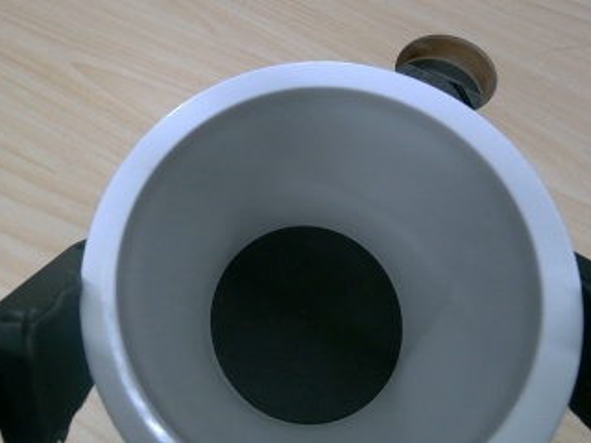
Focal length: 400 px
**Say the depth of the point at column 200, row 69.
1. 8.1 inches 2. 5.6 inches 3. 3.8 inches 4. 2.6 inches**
1.

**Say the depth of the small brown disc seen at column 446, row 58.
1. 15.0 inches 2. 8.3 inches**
2.

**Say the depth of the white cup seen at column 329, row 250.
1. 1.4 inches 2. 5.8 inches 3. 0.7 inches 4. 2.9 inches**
2.

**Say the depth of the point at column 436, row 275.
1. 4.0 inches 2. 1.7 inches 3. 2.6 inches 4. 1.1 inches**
1.

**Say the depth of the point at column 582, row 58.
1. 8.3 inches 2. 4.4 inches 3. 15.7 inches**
1.

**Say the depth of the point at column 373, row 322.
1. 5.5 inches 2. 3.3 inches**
1.

